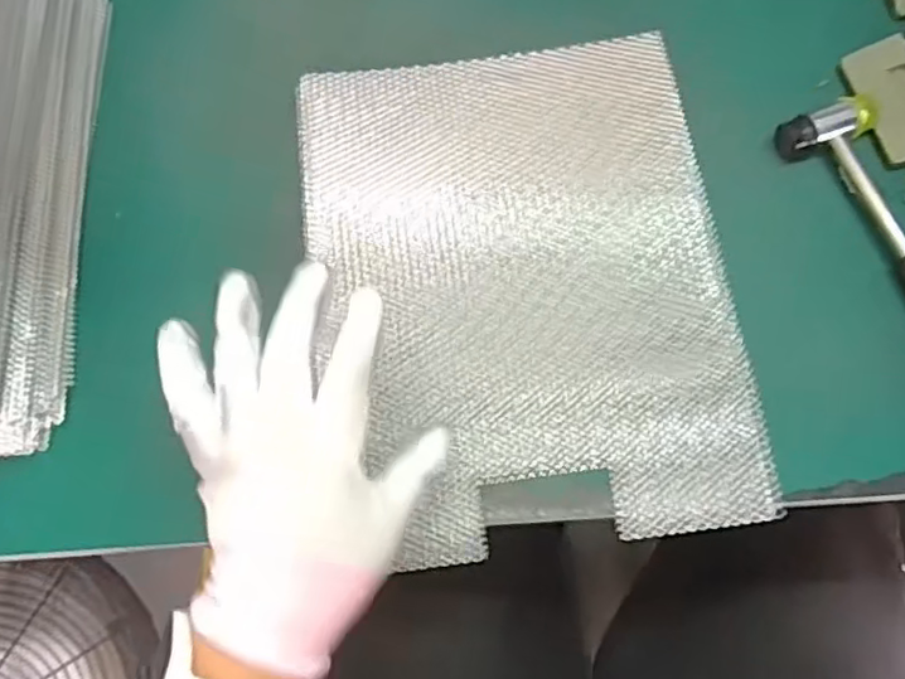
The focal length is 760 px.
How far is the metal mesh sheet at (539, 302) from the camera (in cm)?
47.0
